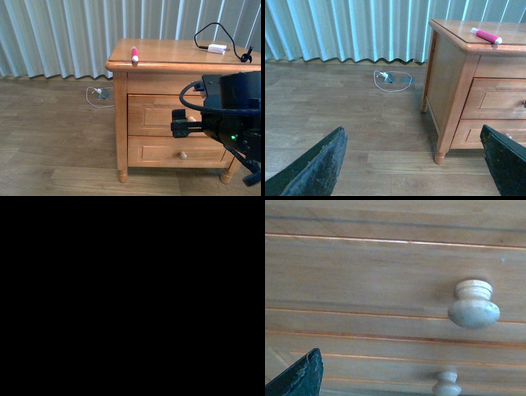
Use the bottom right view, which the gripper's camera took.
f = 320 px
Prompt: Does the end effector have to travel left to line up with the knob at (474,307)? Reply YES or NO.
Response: NO

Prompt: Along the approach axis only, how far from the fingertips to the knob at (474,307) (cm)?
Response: 4.3

